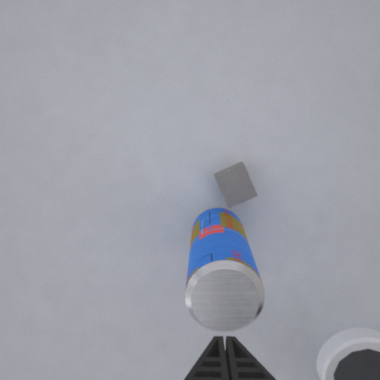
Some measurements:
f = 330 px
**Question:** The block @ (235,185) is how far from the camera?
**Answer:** 31.7 cm

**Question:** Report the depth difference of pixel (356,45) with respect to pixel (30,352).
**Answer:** -8.7 cm

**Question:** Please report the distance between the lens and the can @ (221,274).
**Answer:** 21.3 cm

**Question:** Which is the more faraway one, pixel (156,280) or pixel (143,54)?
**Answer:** Pixel (156,280)

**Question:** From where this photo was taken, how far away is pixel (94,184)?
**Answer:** 34.3 cm

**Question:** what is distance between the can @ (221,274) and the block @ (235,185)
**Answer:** 12.2 cm

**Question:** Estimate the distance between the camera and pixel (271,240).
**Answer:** 34.8 cm

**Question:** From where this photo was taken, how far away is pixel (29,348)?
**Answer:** 38.9 cm

